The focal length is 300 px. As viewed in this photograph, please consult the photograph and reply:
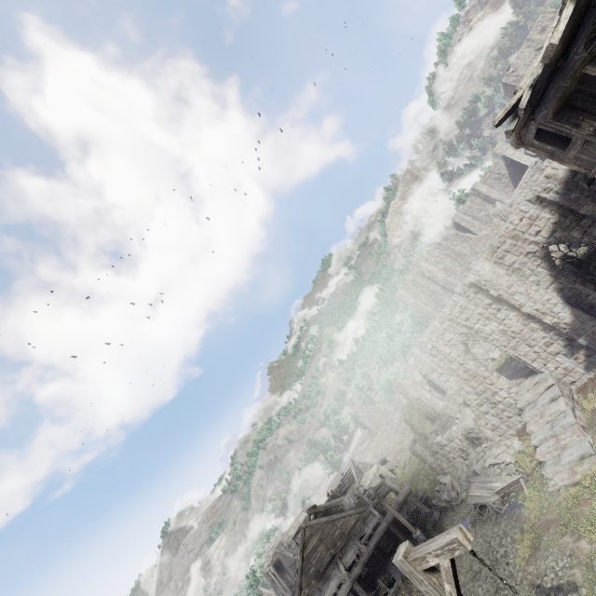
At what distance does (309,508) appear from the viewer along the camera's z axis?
105 ft

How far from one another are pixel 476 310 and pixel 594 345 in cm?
511

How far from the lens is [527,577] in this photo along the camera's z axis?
11109 mm

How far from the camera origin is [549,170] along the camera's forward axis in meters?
13.0

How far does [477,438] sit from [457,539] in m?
19.3

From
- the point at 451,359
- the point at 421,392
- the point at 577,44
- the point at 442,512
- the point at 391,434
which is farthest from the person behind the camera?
the point at 391,434

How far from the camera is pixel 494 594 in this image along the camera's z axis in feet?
39.2

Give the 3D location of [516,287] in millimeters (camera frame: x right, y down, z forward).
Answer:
(11210, -550, 15297)

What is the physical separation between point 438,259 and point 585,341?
23.6 meters

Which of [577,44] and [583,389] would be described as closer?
[577,44]

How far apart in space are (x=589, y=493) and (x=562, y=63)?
1445cm

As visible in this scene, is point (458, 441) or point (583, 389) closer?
point (583, 389)

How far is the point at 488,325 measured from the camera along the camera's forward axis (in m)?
17.1

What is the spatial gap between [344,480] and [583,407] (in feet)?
138

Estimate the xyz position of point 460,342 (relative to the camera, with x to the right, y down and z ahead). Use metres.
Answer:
(9.99, 2.72, 18.31)

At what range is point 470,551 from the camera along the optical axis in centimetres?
381

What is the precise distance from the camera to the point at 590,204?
496 inches

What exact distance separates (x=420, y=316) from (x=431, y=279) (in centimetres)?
4320

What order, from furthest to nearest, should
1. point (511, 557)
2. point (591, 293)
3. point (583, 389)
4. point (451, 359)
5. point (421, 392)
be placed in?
point (421, 392) > point (451, 359) > point (583, 389) > point (591, 293) > point (511, 557)

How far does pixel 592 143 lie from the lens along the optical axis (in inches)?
344

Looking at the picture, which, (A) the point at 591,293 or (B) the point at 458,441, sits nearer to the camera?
(A) the point at 591,293

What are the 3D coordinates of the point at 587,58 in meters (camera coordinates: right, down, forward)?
(6.06, -5.03, 6.25)

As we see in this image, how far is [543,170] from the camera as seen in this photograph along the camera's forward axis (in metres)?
28.1
